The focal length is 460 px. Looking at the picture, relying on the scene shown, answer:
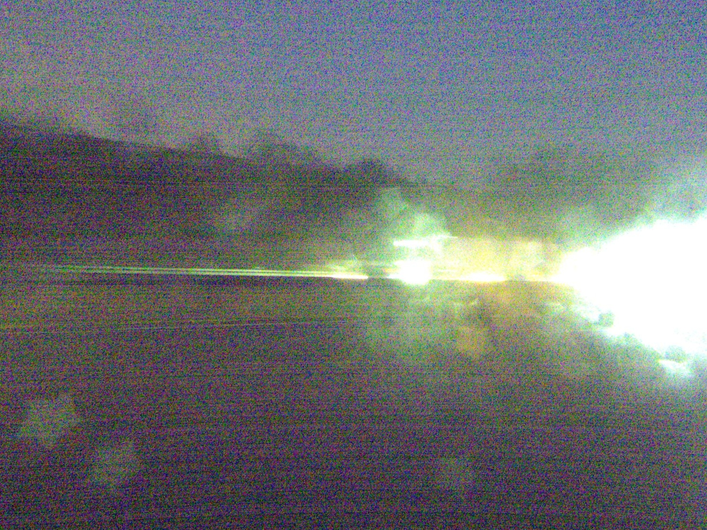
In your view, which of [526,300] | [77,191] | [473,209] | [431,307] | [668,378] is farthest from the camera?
[473,209]

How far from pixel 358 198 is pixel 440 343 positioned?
40.9m

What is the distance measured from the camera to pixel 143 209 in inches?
1498

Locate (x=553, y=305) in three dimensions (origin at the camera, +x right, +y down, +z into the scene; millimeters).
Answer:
(8434, 1638, 18977)

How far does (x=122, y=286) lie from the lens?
40.5ft

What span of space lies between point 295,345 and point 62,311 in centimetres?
659

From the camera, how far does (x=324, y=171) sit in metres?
52.3

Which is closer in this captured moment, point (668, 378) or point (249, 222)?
point (668, 378)

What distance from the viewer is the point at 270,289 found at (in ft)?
45.8

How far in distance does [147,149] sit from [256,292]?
36465 millimetres

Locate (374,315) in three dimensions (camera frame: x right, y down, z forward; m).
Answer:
(0.70, 1.55, 15.01)

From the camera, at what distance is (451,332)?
10.3 metres

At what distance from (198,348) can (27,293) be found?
5.93m

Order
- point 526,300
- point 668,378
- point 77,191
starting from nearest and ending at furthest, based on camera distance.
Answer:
point 668,378
point 526,300
point 77,191

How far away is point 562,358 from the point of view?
7640 mm

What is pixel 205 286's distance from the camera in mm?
13194

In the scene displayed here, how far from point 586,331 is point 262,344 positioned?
7.88 meters

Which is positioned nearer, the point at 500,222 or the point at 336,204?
the point at 336,204

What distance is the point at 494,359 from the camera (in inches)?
295

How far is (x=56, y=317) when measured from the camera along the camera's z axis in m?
11.6

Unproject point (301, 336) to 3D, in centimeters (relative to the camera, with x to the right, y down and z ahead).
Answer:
(-104, 141, 964)

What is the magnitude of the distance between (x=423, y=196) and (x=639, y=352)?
47024mm

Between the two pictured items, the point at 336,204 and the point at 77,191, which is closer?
the point at 77,191
